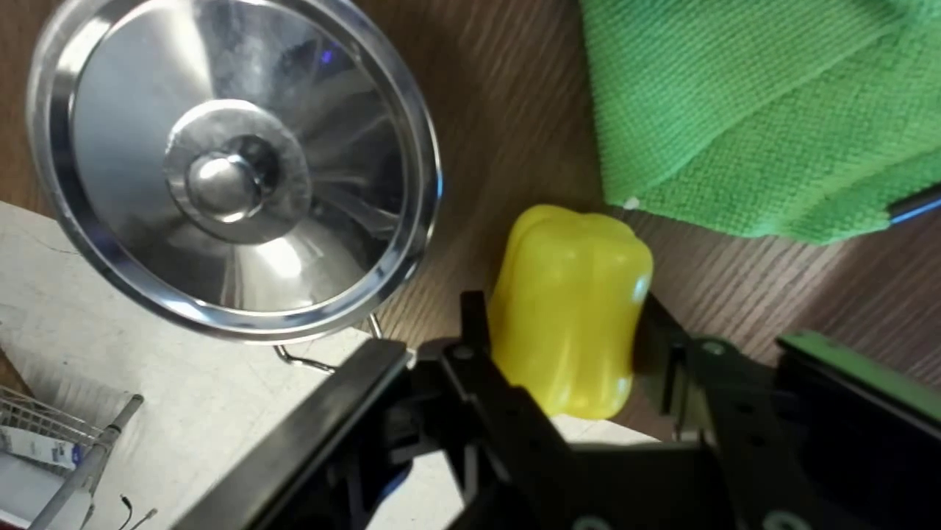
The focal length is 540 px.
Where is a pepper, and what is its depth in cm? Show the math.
Location: (570, 309)
Edge pixels: (489, 299), (636, 326)
Apparent size = √((636 − 489)² + (326 − 299)²) = 149 px
Actual size ≈ 4.2 cm
Depth = focal length × actual size / apparent size = 540 × 4.2 / 149 = 15.2 cm
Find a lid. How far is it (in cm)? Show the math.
Location: (234, 73)
Edge pixels: (39, 172), (440, 172)
Apparent size = 440 − 39 = 401 px
Actual size ≈ 9.7 cm
Depth = focal length × actual size / apparent size = 540 × 9.7 / 401 = 13.1 cm
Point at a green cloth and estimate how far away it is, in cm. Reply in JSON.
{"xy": [735, 111], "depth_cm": 13.7}
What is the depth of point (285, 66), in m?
0.12
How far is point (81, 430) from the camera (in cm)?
115.8
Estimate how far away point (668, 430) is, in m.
0.21
